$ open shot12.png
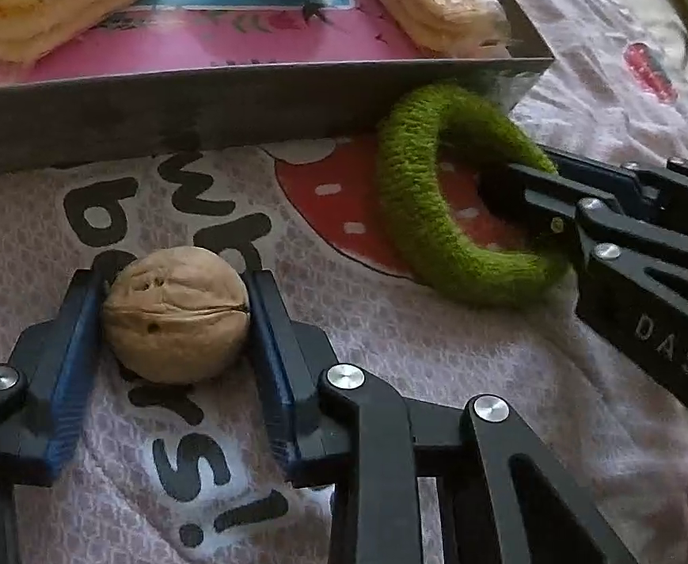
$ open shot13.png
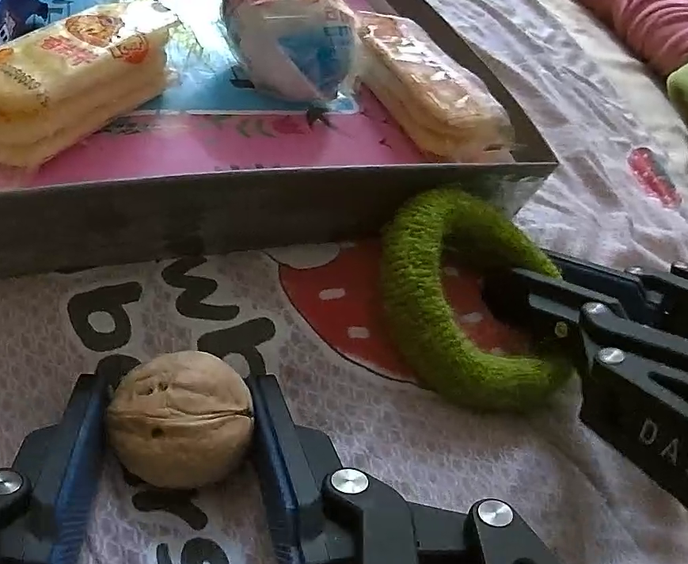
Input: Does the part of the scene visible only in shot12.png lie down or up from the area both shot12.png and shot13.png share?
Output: down
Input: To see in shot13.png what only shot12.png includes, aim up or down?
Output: down
